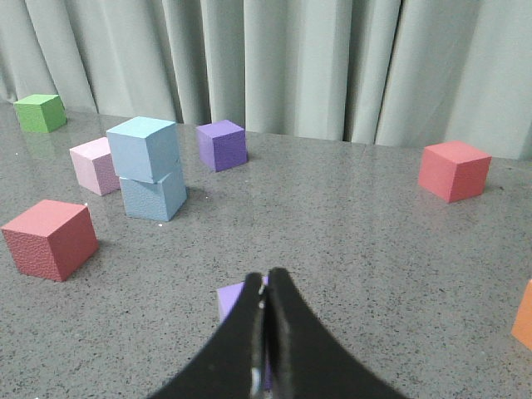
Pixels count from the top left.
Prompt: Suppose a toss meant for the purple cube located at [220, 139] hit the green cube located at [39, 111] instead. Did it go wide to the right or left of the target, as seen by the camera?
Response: left

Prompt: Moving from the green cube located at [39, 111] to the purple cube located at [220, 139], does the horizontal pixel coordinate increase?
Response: yes

